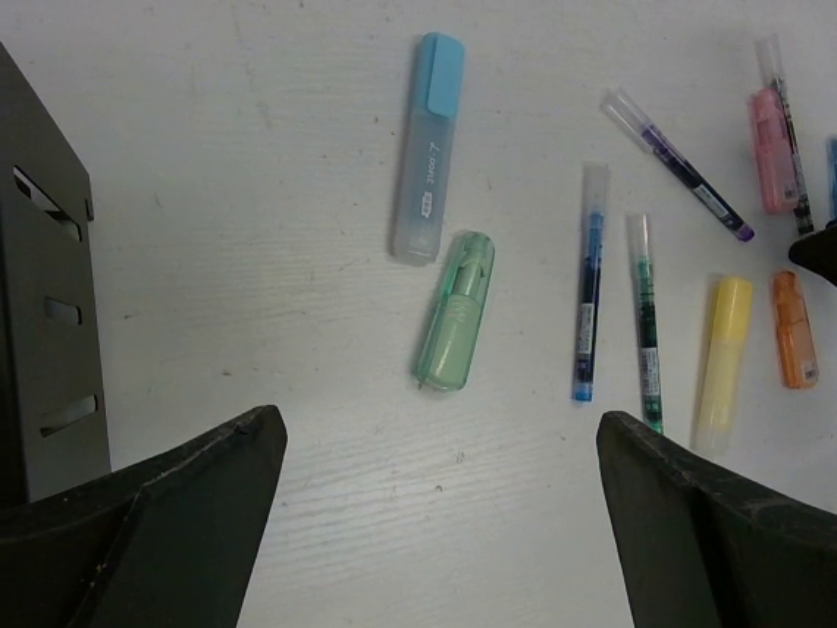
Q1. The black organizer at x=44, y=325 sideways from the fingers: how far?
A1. Left by 10.5 centimetres.

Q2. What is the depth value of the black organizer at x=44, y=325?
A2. ~15.2 centimetres.

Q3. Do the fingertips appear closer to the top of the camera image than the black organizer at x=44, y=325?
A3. No.

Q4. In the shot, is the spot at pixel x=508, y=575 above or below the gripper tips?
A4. Below.

